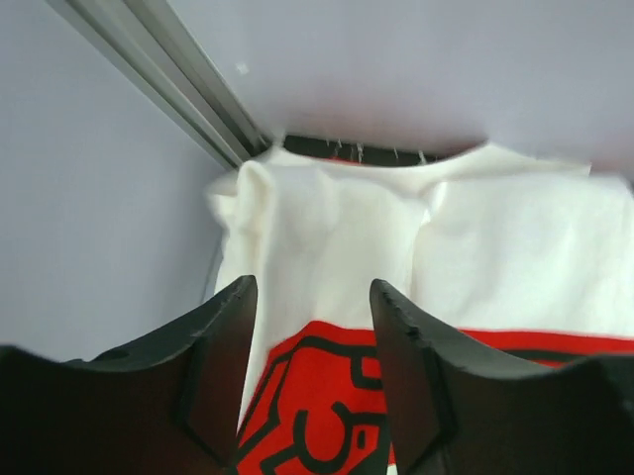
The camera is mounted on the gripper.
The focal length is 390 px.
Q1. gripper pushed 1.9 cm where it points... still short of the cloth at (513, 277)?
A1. Yes

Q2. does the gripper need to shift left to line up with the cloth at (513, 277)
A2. No

